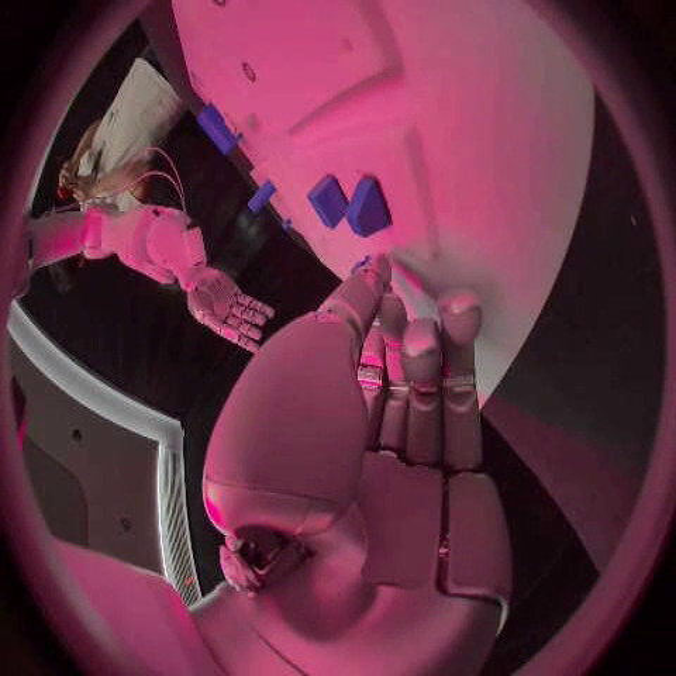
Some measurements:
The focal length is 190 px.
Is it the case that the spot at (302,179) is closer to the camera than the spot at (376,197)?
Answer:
no
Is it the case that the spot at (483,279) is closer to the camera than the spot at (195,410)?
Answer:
yes
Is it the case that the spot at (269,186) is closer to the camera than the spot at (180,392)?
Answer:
yes
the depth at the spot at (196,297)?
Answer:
about 23.4 centimetres
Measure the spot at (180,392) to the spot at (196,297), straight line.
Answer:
about 151.8 centimetres
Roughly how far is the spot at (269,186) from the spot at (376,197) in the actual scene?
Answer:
about 17.7 centimetres
